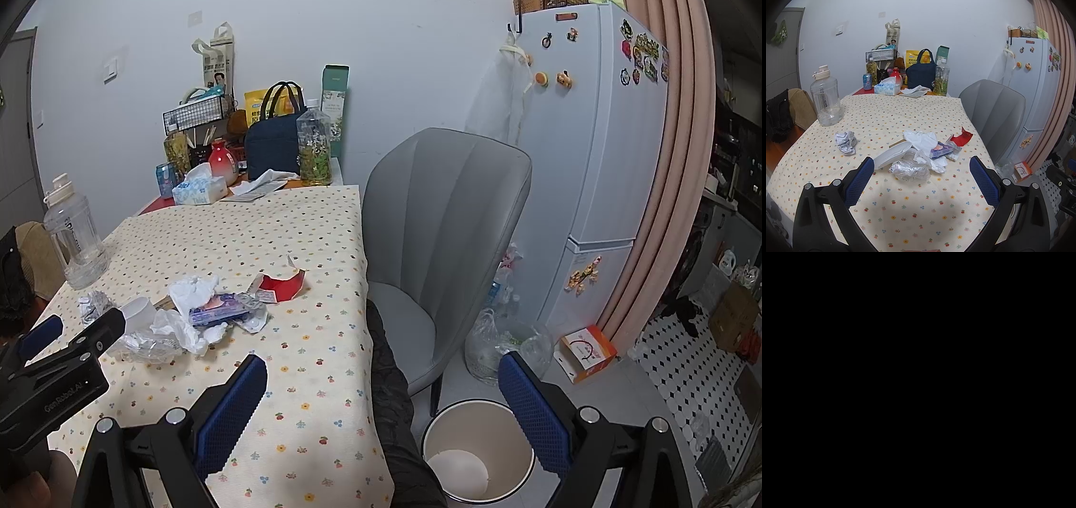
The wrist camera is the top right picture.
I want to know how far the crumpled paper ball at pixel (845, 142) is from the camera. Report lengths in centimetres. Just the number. 26.2
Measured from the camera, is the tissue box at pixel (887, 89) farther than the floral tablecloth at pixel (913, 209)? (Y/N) Y.
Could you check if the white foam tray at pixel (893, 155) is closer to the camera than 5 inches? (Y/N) N.
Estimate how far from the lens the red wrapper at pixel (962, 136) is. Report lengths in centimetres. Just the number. 36.1
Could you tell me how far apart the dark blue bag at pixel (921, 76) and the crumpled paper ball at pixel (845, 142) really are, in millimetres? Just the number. 627
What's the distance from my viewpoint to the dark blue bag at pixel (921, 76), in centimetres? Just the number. 74.0
